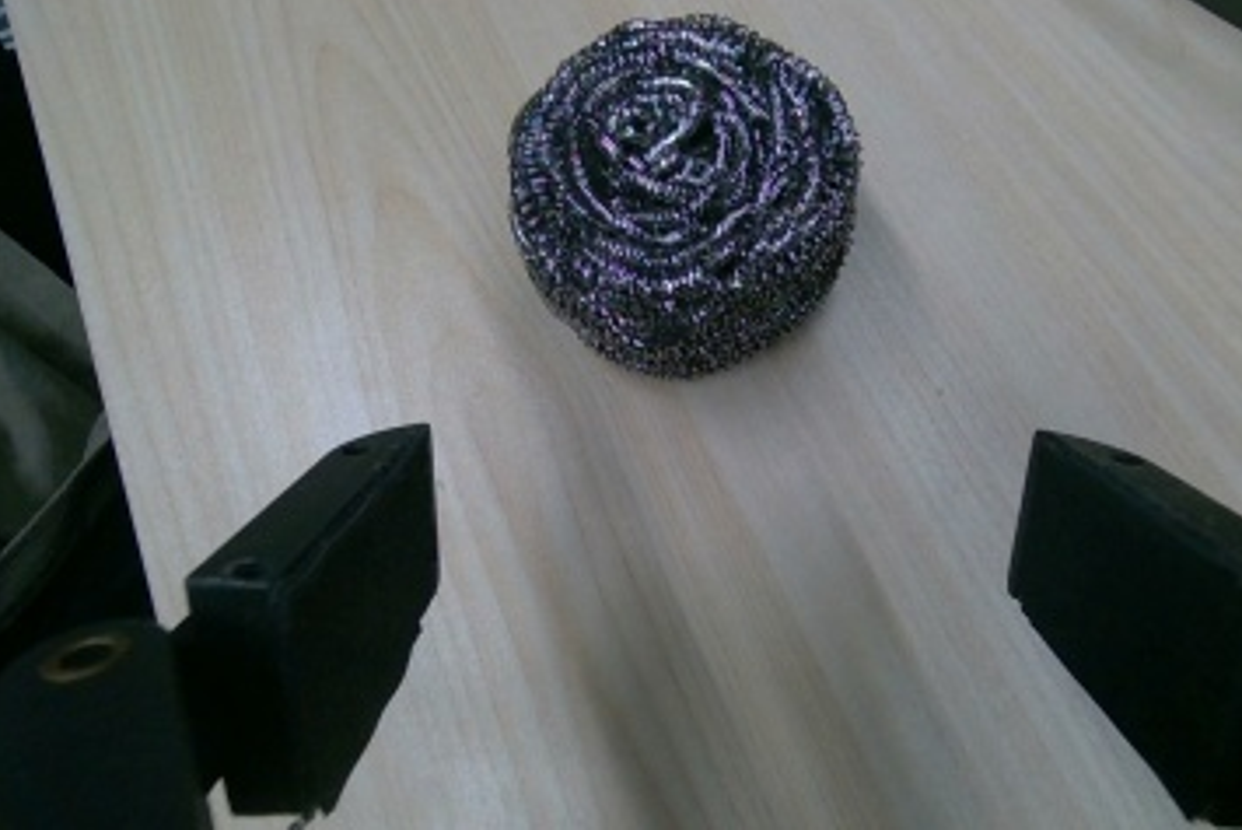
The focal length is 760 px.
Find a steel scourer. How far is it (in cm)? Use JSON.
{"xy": [687, 190], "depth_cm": 11.4}
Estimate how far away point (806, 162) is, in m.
0.117
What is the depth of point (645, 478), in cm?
14.2
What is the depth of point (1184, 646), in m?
0.068
